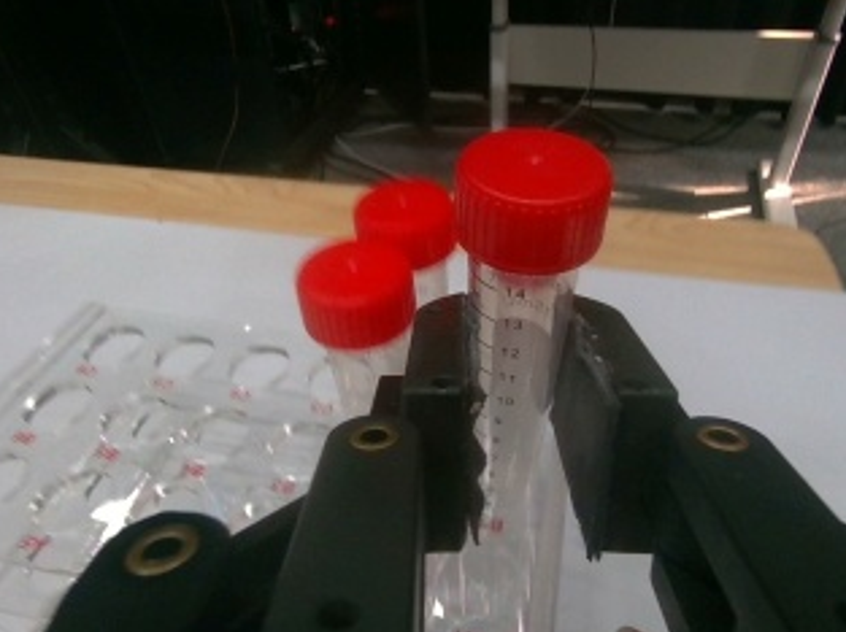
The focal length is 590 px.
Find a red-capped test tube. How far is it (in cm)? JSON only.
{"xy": [404, 214], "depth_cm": 11.6}
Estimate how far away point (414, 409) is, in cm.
7.4
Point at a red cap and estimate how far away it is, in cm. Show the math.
Pixel: (533, 174)
Edges: (458, 202), (606, 202)
Apparent span = 606 - 458 = 148 px
Physical span ~ 1.6 cm
Distance = focal length * physical span / apparent span = 590 * 1.6 / 148 = 6.4 cm
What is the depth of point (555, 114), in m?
1.941
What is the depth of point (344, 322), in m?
0.099
